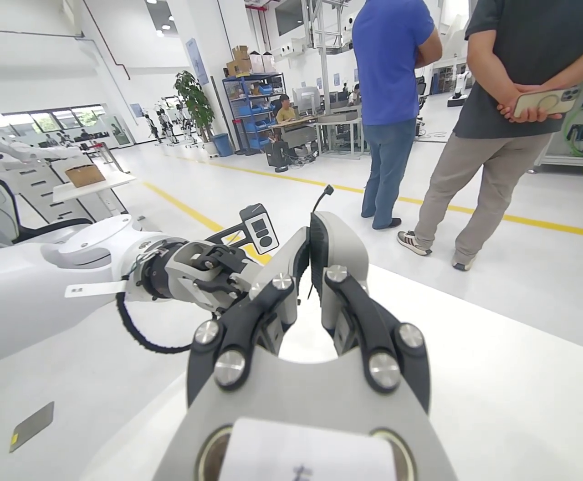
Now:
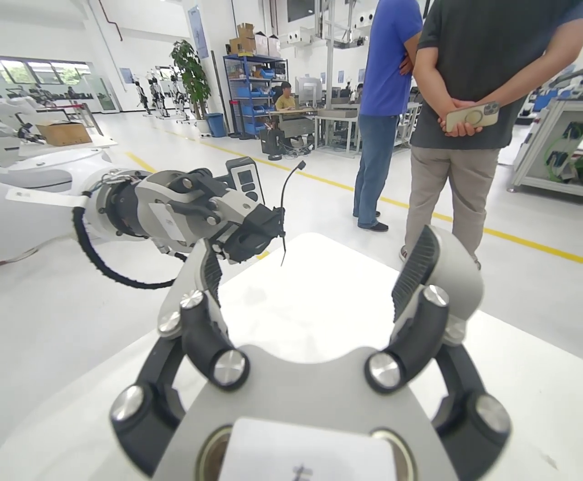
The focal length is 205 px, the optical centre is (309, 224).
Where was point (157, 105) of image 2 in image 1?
[167, 133]
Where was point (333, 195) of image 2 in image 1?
[343, 199]
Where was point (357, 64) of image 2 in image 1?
[351, 65]
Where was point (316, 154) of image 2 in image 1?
[321, 160]
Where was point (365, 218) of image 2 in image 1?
[382, 220]
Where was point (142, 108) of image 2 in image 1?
[153, 138]
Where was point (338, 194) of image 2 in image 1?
[348, 198]
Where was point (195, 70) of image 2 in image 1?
[198, 96]
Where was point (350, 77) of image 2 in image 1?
[346, 78]
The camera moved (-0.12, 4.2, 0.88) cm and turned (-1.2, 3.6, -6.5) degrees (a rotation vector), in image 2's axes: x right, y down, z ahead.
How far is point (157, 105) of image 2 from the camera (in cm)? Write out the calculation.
In image 1: (167, 133)
Lens distortion: small
Without the rotation = (167, 133) rotated by (1.2, -3.6, 6.5) degrees = (158, 106)
Disparity in x = 158 - 157 = 1 px, too small to triangulate
Depth ≈ 556.5 cm
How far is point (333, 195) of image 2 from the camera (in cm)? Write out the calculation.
In image 1: (343, 199)
Lens distortion: small
Without the rotation = (343, 199) rotated by (1.2, -3.6, 6.5) degrees = (333, 198)
Disparity in y = 198 - 195 = 3 px, too small to triangulate
Depth ≈ 244.4 cm
